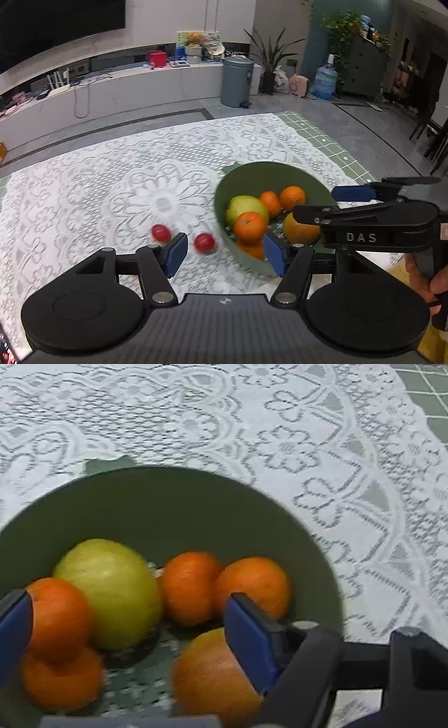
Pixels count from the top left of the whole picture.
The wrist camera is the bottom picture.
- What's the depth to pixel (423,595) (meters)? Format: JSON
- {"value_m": 0.348}
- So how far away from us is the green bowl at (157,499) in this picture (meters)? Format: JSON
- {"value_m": 0.303}
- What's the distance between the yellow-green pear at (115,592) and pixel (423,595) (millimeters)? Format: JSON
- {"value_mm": 233}
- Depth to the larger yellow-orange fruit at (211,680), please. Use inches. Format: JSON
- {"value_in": 9.3}
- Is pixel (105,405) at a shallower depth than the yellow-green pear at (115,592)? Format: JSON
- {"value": false}
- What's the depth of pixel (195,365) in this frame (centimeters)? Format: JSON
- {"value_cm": 53.5}
